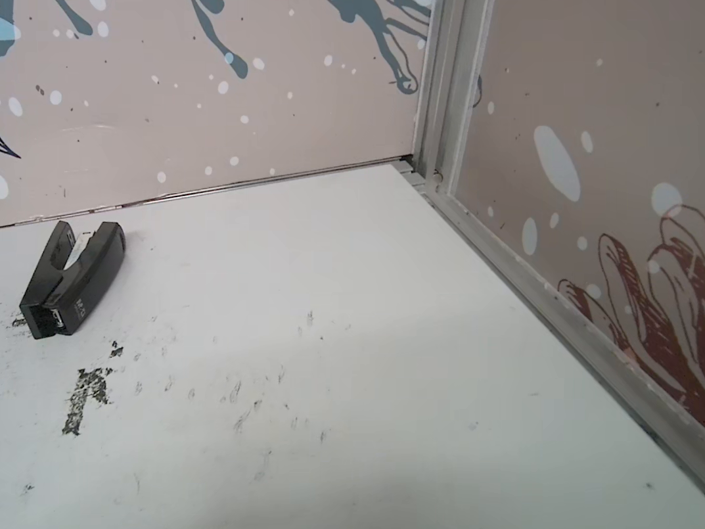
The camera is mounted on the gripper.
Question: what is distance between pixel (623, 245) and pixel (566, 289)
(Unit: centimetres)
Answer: 6.2 centimeters

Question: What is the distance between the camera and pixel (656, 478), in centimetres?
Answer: 23.1 centimeters

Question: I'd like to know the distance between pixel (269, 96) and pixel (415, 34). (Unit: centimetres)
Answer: 14.8 centimeters

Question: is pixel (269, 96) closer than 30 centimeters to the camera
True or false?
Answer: false

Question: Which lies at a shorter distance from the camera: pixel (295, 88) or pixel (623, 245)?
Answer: pixel (623, 245)

